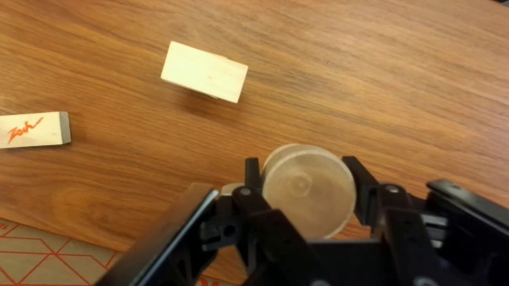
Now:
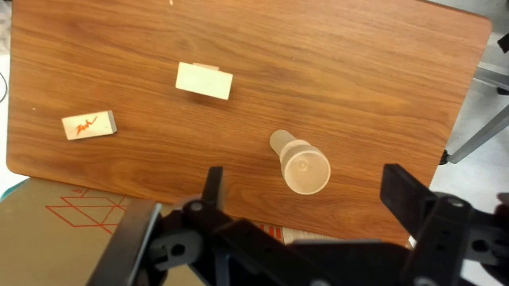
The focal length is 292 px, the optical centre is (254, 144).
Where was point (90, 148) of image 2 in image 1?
[29, 165]
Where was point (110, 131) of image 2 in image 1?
[59, 140]
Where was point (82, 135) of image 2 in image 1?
[16, 143]
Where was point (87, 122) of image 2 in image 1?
[27, 125]
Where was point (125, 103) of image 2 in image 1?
[88, 104]
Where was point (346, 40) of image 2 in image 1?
[400, 44]
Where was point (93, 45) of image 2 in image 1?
[54, 20]
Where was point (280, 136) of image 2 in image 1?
hidden
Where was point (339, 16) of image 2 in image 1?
[392, 12]
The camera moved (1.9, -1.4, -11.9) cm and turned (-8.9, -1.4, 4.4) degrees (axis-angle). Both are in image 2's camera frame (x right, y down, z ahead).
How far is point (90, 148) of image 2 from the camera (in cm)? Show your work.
Same point in image 1: (29, 165)
Lens distortion: small
With the camera's turn undone = (29, 165) rotated by (8.9, 1.4, -4.4) degrees = (41, 136)
Disparity in x = 41 - 90 = -49 px
Pixels from centre = 41 - 254 = -213 px
Depth = (focal length * move right - pixels from centre * move ahead) / disparity = (292 * 1.9 - (-213) * (-11.9)) / (-49) = (554.8 - 2534.7) / (-49) = -1979.9 / (-49) = 40.4 cm
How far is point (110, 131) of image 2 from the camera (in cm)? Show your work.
Same point in image 1: (59, 140)
Lens distortion: small
With the camera's turn undone = (59, 140) rotated by (8.9, 1.4, -4.4) degrees = (66, 109)
Disparity in x = 66 - 110 = -44 px
Pixels from centre = 66 - 254 = -188 px
Depth = (focal length * move right - pixels from centre * move ahead) / disparity = (292 * 1.9 - (-188) * (-11.9)) / (-44) = (554.8 - 2237.2) / (-44) = -1682.4 / (-44) = 38.2 cm
